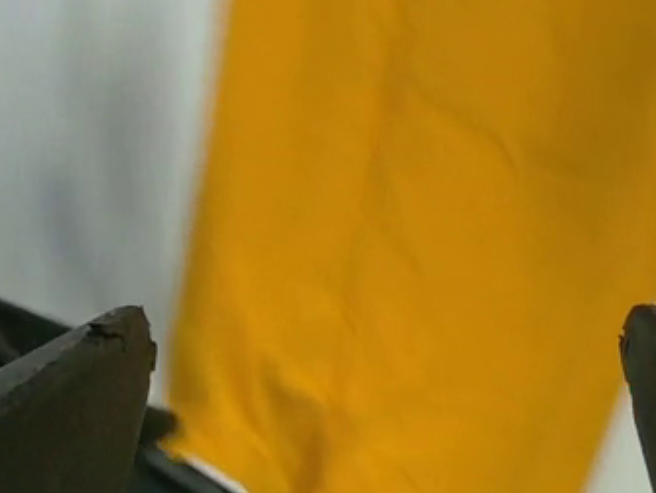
Q1. Is it the point at (345, 405) or the point at (8, 419) that's farther from the camera?
1) the point at (8, 419)
2) the point at (345, 405)
A1. 2) the point at (345, 405)

Q2. Can you tell me whether the point at (127, 77) or the point at (38, 468) is closer to the camera?
1) the point at (127, 77)
2) the point at (38, 468)
A2. 2) the point at (38, 468)

Q3. am i right that the point at (621, 135) is further from camera than the point at (138, 409)
1) Yes
2) No
A3. 1) Yes

